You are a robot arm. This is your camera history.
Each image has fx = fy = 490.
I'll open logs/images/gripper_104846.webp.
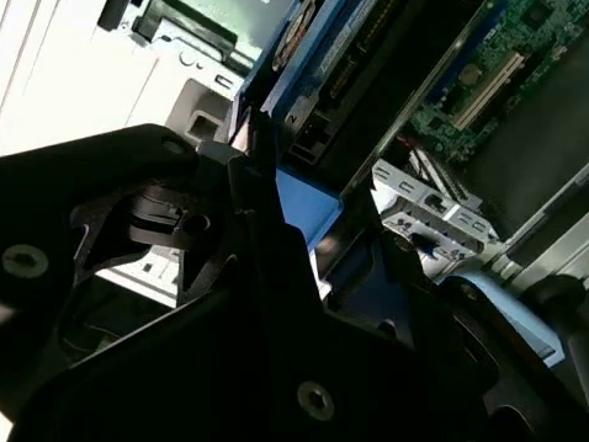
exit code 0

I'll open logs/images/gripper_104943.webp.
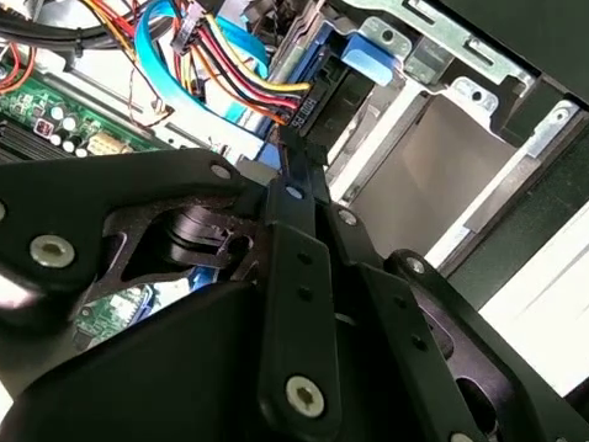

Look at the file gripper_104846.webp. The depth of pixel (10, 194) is 7.3 cm.
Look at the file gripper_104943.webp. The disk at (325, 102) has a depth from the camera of 16.2 cm.
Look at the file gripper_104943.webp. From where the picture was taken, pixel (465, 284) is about 17.7 cm away.
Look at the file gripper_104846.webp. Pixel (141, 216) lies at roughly 10.3 cm from the camera.
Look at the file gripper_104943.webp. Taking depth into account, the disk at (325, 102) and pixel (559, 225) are 8.7 cm apart.
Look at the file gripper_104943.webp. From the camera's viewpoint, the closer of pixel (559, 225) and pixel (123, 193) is pixel (123, 193).
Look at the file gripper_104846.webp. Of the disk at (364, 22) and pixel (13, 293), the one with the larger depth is the disk at (364, 22).
